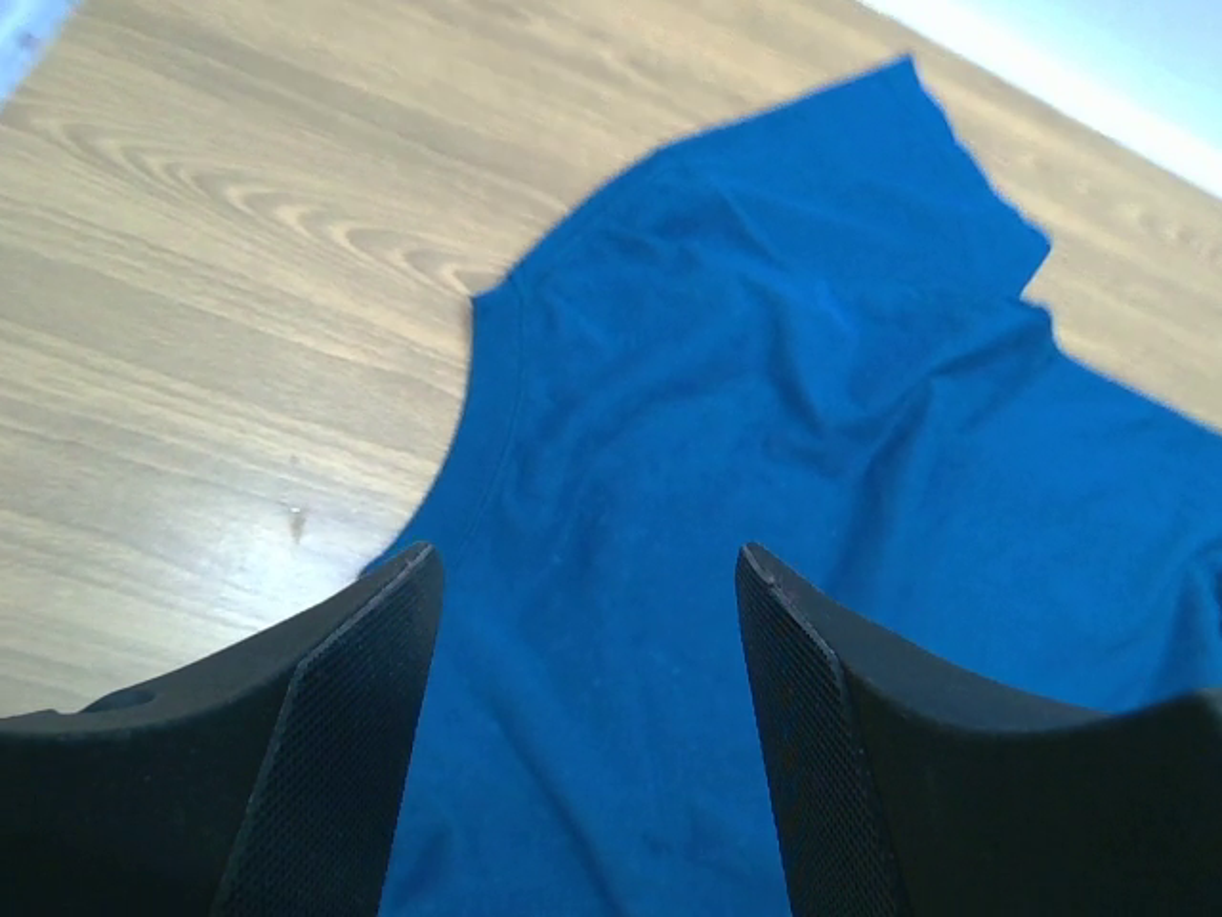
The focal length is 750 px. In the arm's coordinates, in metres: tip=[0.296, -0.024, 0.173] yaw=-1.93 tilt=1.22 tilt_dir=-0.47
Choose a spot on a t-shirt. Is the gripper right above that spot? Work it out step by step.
T-shirt: at (774, 342)
Going straight down, the gripper lands at: (476, 640)
Gap right in the picture: about 0.141 m
Gap up in the picture: about 0.152 m
Picture right, in the arm's axes = (cos(yaw), sin(yaw)) = (cos(-1.93), sin(-1.93)) = (-0.352, -0.936)
Picture up, in the arm's axes = (-sin(yaw), cos(yaw)) = (0.936, -0.352)
Move = gap right * picture right + gap up * picture up = 0.141 * (-0.352, -0.936) + 0.152 * (0.936, -0.352) = (0.093, -0.185) m
New position = tip + move = (0.296, -0.024) + (0.093, -0.185) = (0.389, -0.209) m
Distance to move = sqrt(0.093^2 + (-0.185)^2) = 0.207 m
Lined up (within 0.02 m)? 0.207 >= 0.02, so no
